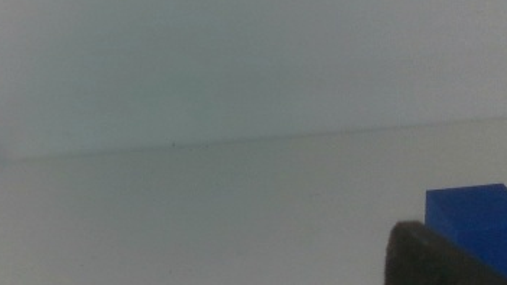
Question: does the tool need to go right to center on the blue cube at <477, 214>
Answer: yes

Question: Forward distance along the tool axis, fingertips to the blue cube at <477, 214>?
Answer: It's 0.238 m.

